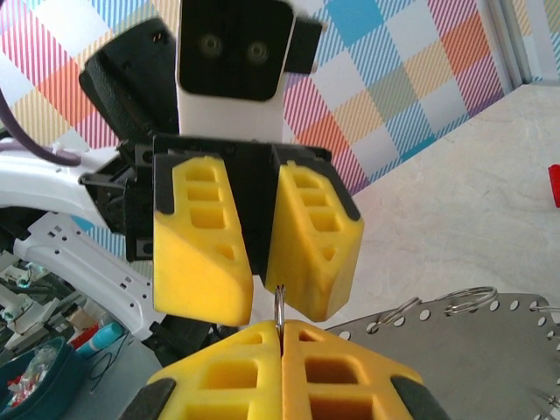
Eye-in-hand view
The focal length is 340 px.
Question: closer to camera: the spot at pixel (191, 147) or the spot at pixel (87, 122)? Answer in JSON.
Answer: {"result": "spot at pixel (191, 147)"}

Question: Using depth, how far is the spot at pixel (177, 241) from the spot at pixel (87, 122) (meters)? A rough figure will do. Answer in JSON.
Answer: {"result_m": 0.67}

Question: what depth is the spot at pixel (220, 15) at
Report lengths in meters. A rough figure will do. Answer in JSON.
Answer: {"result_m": 0.13}

